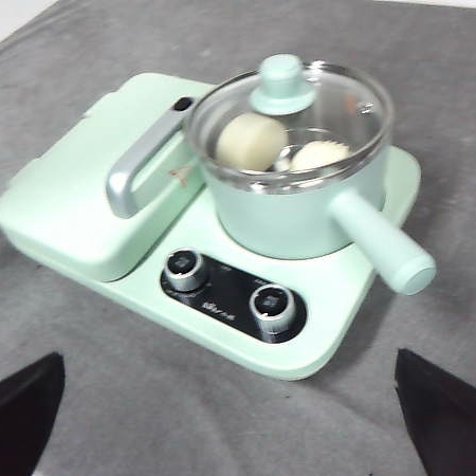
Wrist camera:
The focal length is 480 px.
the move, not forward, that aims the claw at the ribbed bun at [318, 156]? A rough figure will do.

Lining up the fingers on the ribbed bun at [318, 156] means moving them 3 inches to the right and 0 inches up.

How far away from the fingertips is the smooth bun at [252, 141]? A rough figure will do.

The straight-line distance between the gripper tips and the smooth bun at [252, 141] is 12 inches.

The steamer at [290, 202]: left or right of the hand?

Aligning the TCP with the steamer at [290, 202] requires a shift to the right.

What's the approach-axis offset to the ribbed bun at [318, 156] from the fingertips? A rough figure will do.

The along-axis distance from the fingertips to the ribbed bun at [318, 156] works out to 11 inches.

